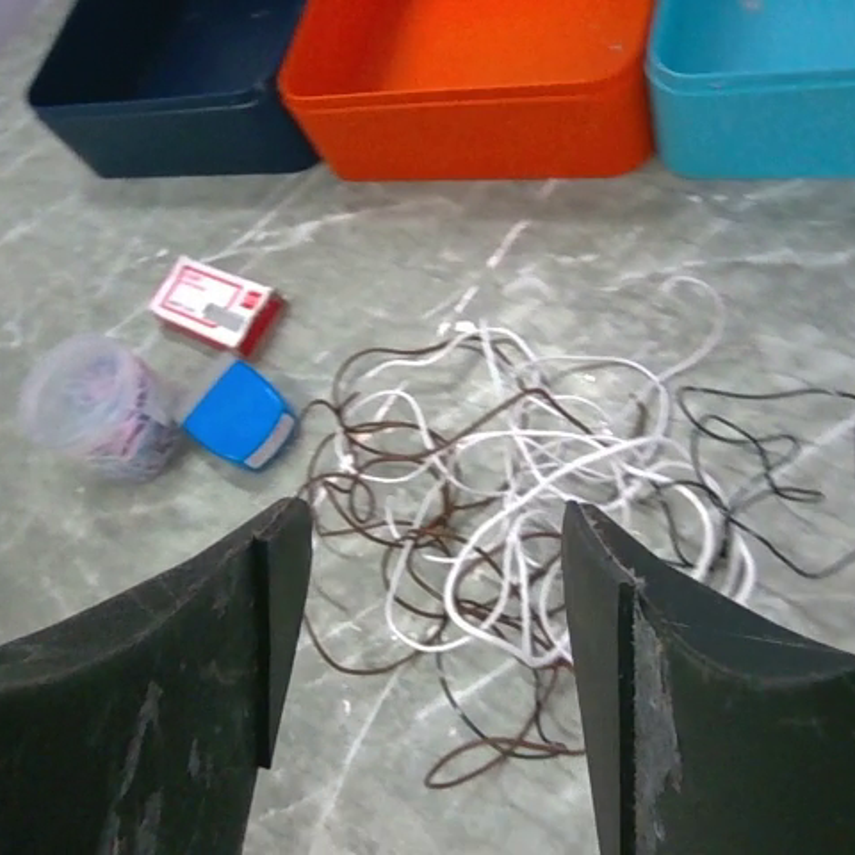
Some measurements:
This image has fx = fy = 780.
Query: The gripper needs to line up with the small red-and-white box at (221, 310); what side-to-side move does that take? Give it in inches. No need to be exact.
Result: left 5 inches
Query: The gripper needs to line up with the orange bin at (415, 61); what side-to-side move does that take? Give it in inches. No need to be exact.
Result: left 1 inch
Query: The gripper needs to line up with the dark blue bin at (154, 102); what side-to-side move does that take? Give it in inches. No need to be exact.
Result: left 6 inches
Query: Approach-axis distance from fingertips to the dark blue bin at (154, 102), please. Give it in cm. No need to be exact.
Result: 32 centimeters
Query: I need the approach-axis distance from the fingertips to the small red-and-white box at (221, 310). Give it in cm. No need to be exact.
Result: 22 centimeters
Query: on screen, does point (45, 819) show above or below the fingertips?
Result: below
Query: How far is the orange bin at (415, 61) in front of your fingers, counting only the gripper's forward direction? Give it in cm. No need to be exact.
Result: 37 centimeters
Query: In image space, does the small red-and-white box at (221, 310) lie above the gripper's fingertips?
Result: yes
